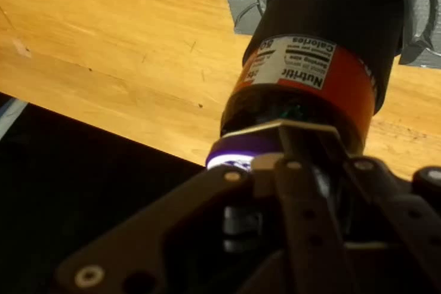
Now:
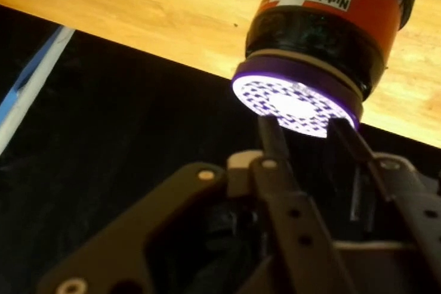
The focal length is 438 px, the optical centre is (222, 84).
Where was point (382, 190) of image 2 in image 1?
on the gripper
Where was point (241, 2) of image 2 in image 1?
[208, 83]
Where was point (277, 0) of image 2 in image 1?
[251, 79]
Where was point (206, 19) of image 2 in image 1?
[170, 99]
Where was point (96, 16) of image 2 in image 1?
[54, 90]
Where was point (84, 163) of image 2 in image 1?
[21, 249]
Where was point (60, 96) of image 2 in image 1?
[3, 174]
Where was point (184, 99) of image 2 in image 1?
[138, 180]
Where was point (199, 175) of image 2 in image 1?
on the gripper
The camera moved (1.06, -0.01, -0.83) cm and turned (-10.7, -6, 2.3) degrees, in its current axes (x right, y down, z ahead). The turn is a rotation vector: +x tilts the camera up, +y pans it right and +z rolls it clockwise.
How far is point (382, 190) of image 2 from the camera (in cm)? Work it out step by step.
Match in image 1: it moves with the camera, so can't triangulate
Estimated depth ≈ 11.9 cm
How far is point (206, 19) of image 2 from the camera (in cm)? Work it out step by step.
Match in image 1: (170, 99)
Lens distortion: small
Without the rotation = (170, 99) rotated by (10.7, 6, -2.3) degrees = (215, 18)
Parallax in x = 215 − 206 = 9 px, too small to triangulate
Estimated depth ≈ 48.9 cm
